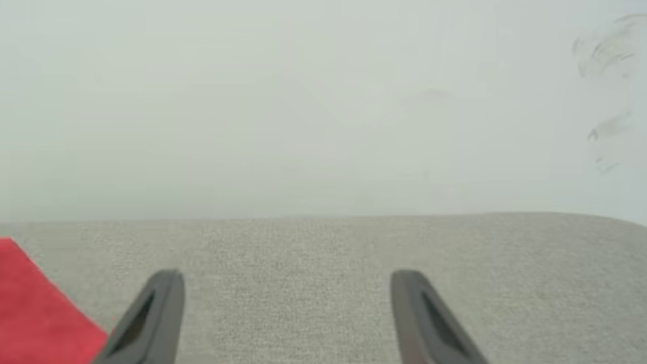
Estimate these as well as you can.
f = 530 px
Input: In this picture, how far from the camera is the spot at (351, 82)? Roughly is fine.
Output: about 23in
Input: What's the distance from my viewpoint to the spot at (299, 246)? Roughly is fine.
Output: about 16in
Input: The spot at (204, 22) and the spot at (351, 82): distance? Roughly is fine.
Output: about 7in
